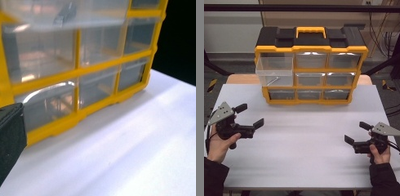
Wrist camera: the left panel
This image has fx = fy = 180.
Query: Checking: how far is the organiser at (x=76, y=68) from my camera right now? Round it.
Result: 31 cm
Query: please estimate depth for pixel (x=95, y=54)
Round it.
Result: 34 cm
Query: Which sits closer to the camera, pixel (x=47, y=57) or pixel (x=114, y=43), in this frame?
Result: pixel (x=47, y=57)
